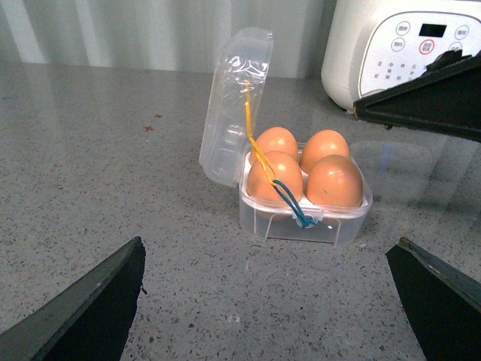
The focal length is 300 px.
For the quickest grab of the egg at (326, 142), should the gripper parked at the left or right edge of the picture be used?
Right.
If the photo were mistakenly rotated 180 degrees and then flipped top-to-bottom, which side of centre would the egg at (326, 142) be on, right or left?
Left.
